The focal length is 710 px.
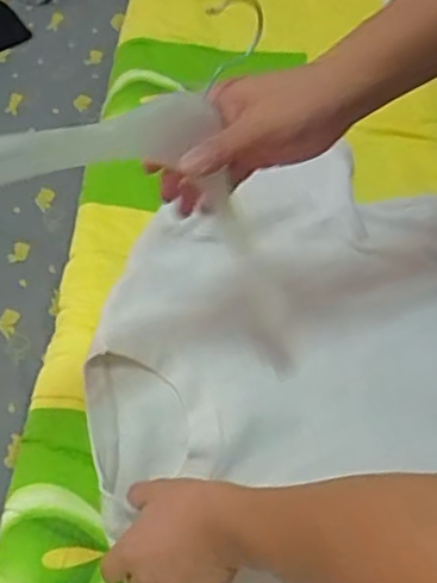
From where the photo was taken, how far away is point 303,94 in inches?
19.81

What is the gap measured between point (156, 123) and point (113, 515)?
0.358 meters

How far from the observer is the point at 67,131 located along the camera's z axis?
444 mm

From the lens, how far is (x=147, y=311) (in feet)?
2.426

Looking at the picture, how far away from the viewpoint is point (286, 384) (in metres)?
0.734

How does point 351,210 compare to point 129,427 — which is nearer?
point 129,427

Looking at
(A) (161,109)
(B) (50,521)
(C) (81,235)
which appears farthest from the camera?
(C) (81,235)

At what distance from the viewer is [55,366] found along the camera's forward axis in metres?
0.711

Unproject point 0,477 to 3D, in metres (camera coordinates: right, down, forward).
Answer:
(-0.235, 0.199, 0.762)

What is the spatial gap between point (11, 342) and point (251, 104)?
473mm

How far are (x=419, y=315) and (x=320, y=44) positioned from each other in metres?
0.503

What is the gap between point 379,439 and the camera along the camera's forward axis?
2.417 feet

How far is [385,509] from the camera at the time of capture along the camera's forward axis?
38.8 cm

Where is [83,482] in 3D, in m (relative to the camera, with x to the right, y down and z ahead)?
(-0.124, 0.174, 0.658)

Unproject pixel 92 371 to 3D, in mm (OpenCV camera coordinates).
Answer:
(-123, 77, 688)

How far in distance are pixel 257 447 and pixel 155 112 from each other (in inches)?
14.15

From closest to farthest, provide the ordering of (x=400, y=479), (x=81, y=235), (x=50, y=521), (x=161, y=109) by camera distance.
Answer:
(x=400, y=479)
(x=161, y=109)
(x=50, y=521)
(x=81, y=235)

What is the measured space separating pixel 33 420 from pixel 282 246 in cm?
33.2

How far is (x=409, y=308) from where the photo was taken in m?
0.796

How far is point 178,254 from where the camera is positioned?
2.560ft

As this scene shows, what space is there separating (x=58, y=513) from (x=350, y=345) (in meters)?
0.336

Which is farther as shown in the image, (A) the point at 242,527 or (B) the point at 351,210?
(B) the point at 351,210

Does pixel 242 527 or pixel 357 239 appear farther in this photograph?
pixel 357 239
